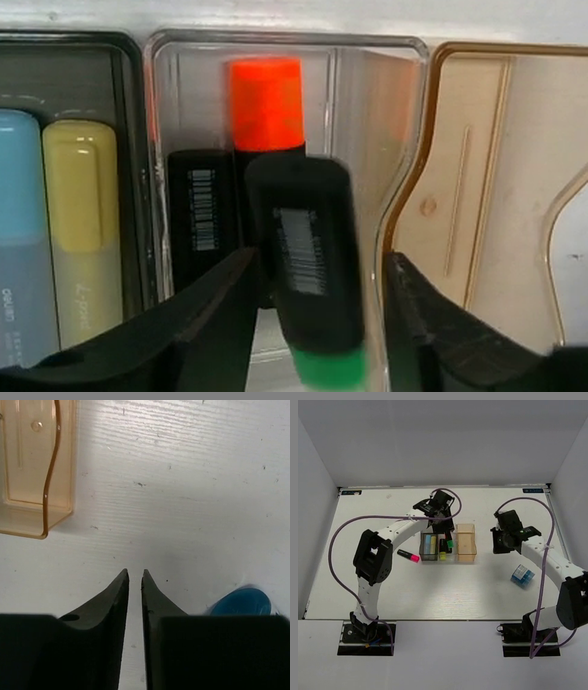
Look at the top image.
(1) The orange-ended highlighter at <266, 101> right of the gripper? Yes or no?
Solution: No
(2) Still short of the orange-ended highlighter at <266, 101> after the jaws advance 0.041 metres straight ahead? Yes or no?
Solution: Yes
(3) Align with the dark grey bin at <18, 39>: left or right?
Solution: Left
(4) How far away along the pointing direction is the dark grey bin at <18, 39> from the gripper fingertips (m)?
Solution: About 0.074 metres
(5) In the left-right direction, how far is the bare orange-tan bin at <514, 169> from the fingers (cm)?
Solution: 9.1 centimetres right
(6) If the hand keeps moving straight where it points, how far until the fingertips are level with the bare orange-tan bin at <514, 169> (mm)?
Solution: About 100 millimetres
